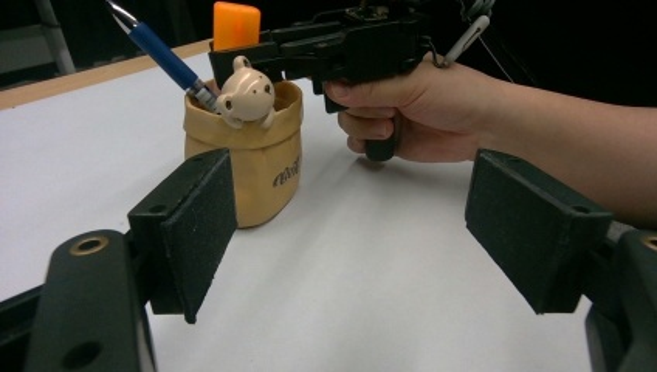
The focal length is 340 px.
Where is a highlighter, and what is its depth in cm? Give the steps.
Position in the image: (236, 39)
Endpoints: (214, 26), (259, 26)
Size in pixels = 259 - 214 = 45 px
Actual size ≈ 2.6 cm
Distance = focal length * actual size / size in pixels = 340 * 2.6 / 45 = 19.6 cm
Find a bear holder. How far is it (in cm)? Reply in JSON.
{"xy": [254, 129], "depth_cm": 18.7}
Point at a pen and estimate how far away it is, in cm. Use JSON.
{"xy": [140, 33], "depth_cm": 17.0}
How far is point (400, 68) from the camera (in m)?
0.207
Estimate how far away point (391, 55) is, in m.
0.202
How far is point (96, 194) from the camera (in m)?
0.238
